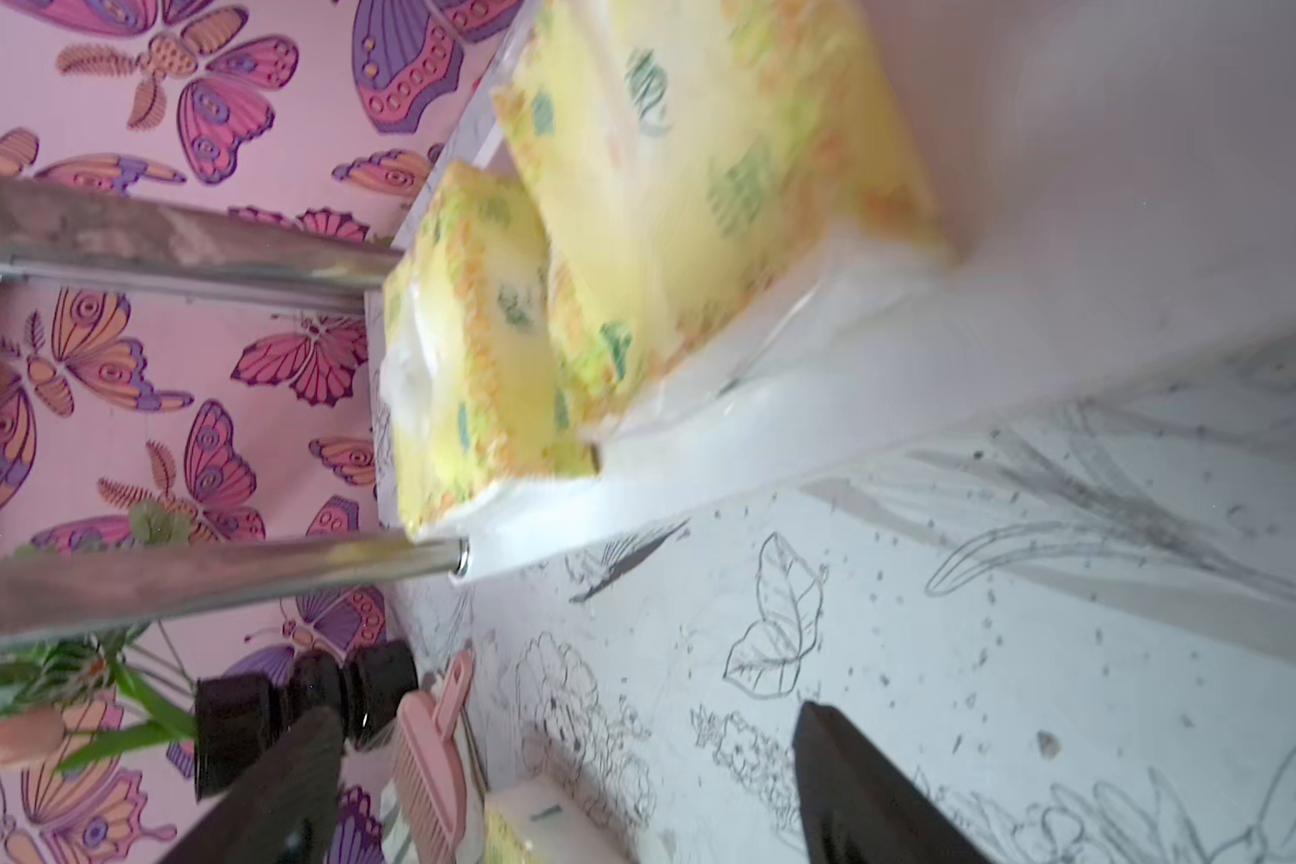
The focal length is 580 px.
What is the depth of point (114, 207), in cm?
28.1
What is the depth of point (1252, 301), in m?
0.08
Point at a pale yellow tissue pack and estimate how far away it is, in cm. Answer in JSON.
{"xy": [471, 382], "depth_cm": 20.4}
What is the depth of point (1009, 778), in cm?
16.2
